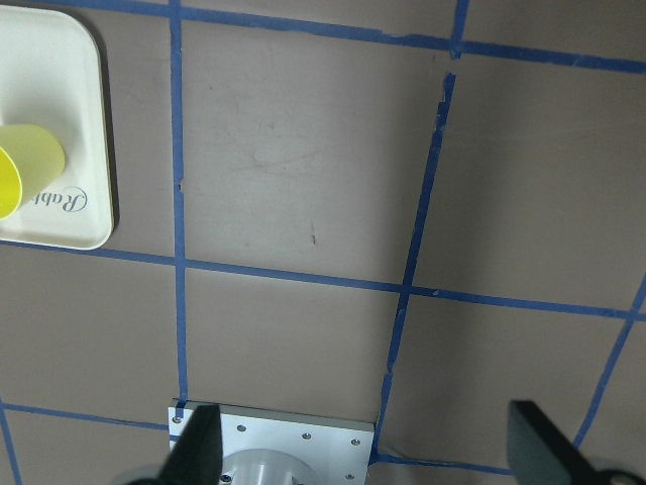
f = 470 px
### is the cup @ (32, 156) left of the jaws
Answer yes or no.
yes

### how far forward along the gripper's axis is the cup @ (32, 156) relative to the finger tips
Approximately 25 centimetres.

